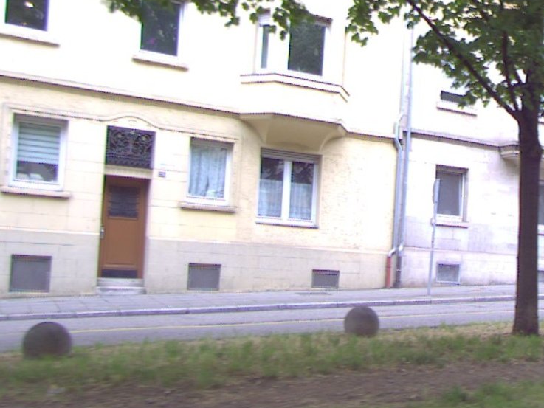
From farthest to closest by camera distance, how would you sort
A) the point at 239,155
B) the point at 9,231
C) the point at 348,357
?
the point at 239,155, the point at 9,231, the point at 348,357

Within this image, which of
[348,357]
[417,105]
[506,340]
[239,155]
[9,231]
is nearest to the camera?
[348,357]

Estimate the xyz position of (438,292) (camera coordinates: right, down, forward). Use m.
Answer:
(4.20, 2.15, 17.93)

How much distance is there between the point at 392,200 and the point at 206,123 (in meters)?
5.48

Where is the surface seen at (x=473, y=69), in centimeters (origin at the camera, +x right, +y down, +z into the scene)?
(272, -177, 964)

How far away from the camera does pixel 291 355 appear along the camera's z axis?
775 centimetres

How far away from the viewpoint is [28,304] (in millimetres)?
15232

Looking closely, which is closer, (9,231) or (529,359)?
(529,359)

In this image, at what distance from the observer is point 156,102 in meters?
18.2

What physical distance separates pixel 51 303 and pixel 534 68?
35.1 feet

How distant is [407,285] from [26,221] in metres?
9.43

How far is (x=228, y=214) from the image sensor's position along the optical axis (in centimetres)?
1871

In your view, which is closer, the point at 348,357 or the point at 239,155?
the point at 348,357

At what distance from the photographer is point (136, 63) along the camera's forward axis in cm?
1805

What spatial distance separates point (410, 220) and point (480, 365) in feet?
44.4

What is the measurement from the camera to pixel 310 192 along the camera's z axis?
19.8 metres

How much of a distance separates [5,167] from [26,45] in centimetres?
262

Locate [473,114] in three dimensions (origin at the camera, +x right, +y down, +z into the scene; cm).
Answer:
(607, -262, 2140)

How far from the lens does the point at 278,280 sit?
19.1 m

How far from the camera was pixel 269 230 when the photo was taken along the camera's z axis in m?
19.1

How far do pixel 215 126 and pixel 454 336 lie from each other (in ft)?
37.2

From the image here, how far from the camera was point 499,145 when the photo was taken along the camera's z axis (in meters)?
21.6

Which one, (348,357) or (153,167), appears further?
(153,167)
